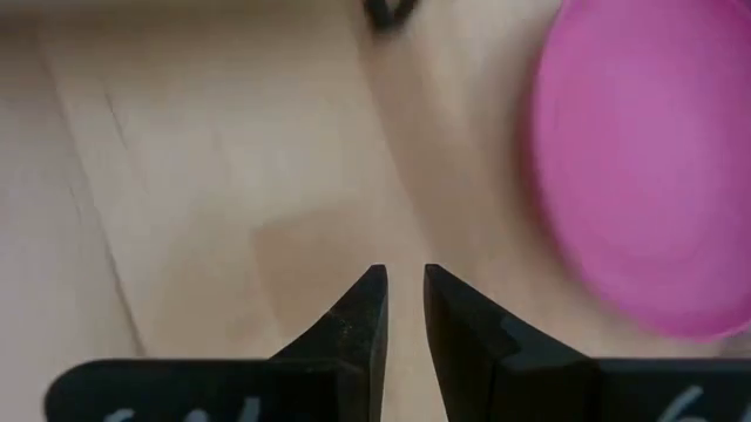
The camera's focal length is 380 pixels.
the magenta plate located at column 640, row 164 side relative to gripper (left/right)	Right
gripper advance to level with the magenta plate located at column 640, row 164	5 in
